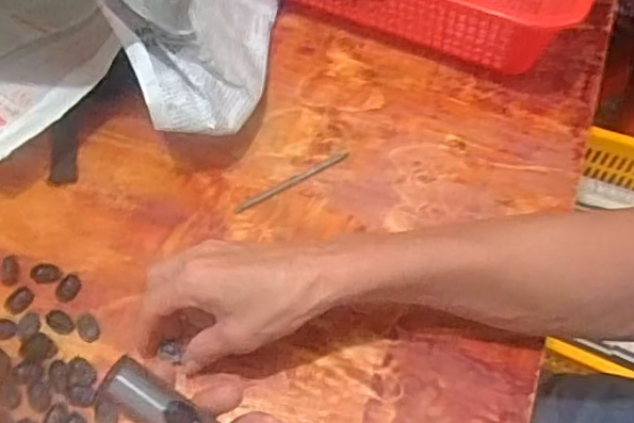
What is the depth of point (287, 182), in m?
0.564
